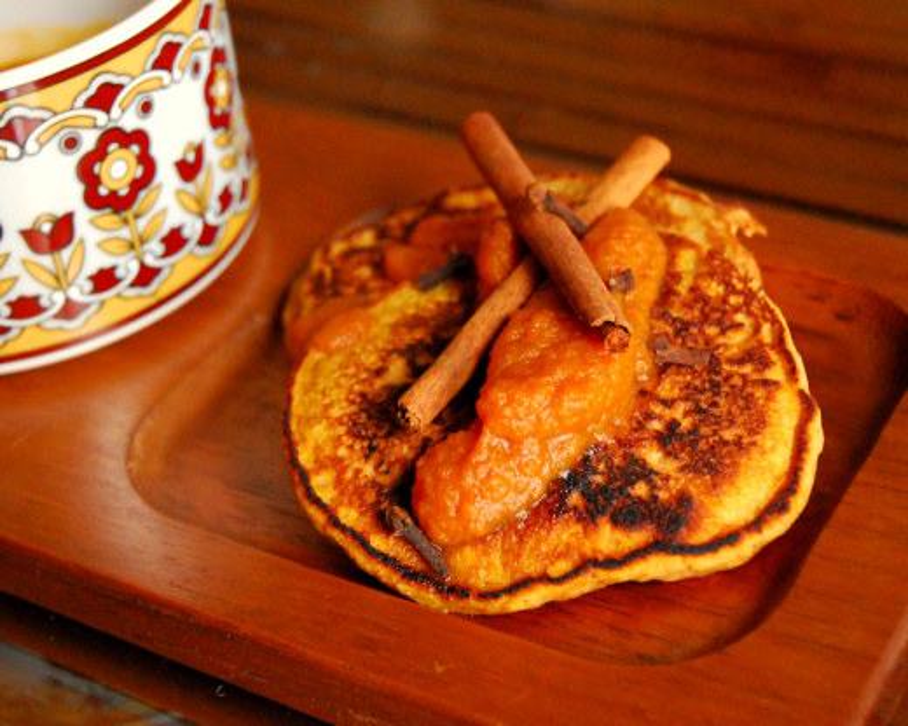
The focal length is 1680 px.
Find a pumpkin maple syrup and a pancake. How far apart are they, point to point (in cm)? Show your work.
Pumpkin maple syrup: pixel (545, 395), depth ≈ 32.6 cm
Pancake: pixel (619, 484), depth ≈ 32.9 cm
Gap in the image plane ≈ 2.3 cm
Depth gap = 32.9 - 32.6 = 0.3 cm
Total distance = √(gap in the image plane² + depth gap²) = √(2.3² + 0.3²) = 2.3 cm
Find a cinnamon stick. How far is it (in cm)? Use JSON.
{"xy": [521, 287], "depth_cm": 36.2}
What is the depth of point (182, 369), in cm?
38.6
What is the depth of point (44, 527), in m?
0.34
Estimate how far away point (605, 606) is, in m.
0.33
